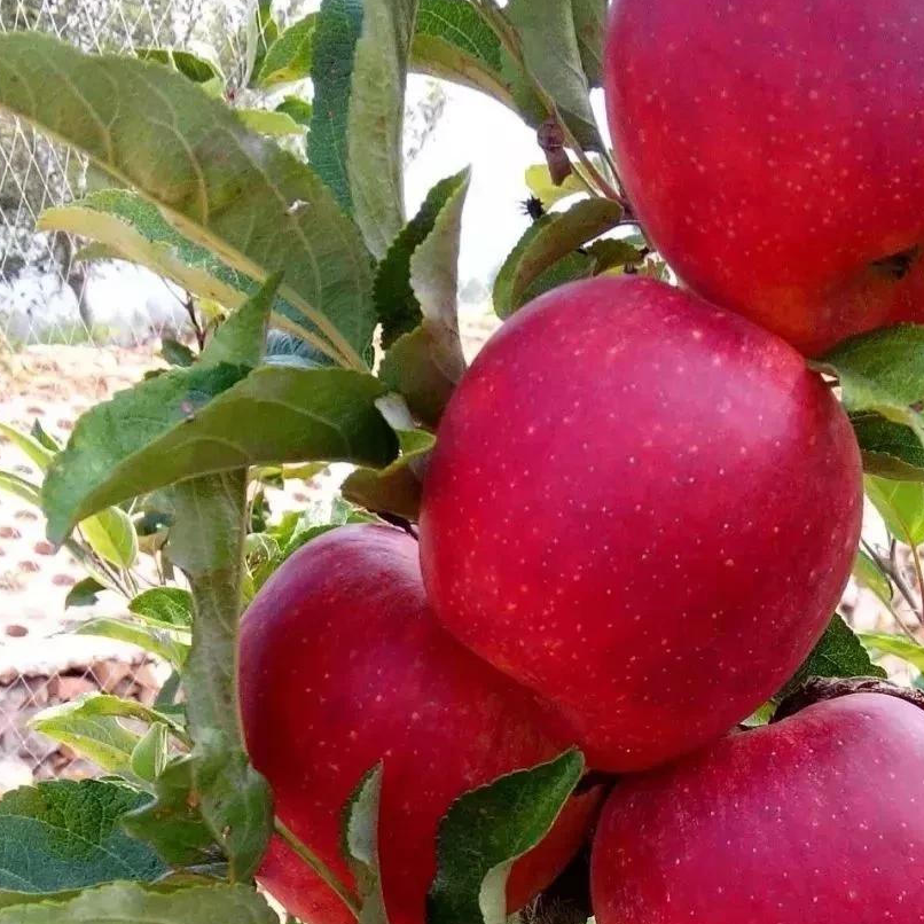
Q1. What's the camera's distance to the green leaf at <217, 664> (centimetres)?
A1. 33.4

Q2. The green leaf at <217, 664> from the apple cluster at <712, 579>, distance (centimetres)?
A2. 8.5

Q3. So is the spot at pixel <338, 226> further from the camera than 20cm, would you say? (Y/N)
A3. Y

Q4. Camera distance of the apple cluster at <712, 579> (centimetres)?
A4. 32.3

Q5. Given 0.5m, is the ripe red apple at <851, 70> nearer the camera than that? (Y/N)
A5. Y

